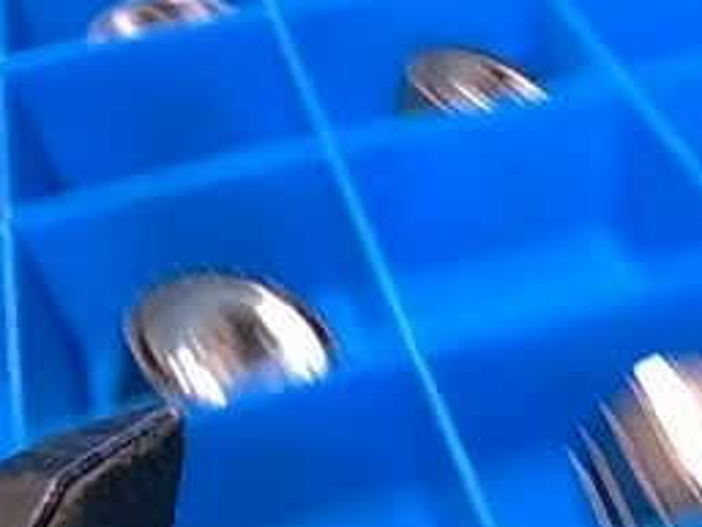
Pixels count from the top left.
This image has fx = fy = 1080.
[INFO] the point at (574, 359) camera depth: 6.2 inches
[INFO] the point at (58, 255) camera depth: 7.4 inches
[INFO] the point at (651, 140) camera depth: 7.5 inches
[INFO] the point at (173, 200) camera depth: 7.4 inches
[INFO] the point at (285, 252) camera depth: 7.7 inches
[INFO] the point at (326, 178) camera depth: 7.5 inches
